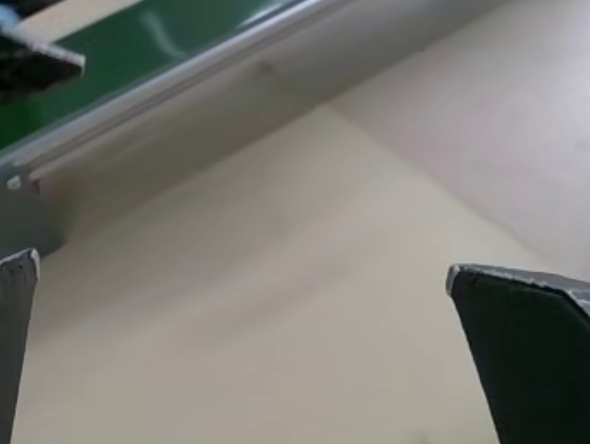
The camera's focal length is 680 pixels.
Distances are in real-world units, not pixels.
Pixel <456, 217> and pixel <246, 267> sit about 11.0 cm from each other.
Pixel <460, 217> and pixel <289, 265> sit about 8.9 cm from each other.
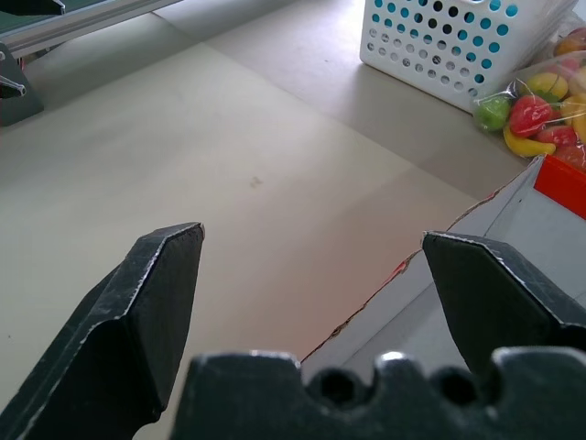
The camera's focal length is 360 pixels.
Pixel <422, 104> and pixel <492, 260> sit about 32.4 cm from each other.
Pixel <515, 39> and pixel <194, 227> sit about 30.9 cm from each other.
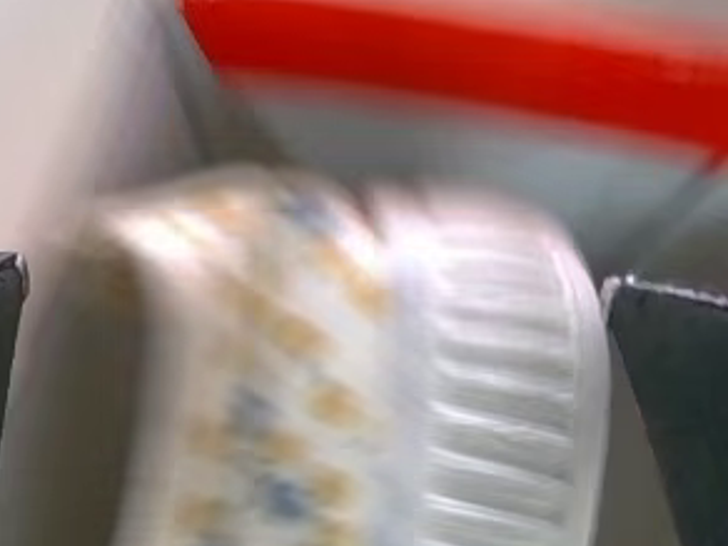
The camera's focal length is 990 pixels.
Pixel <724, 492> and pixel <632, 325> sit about 2.3 cm from each other.
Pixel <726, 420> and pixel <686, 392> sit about 0.7 cm from each other.
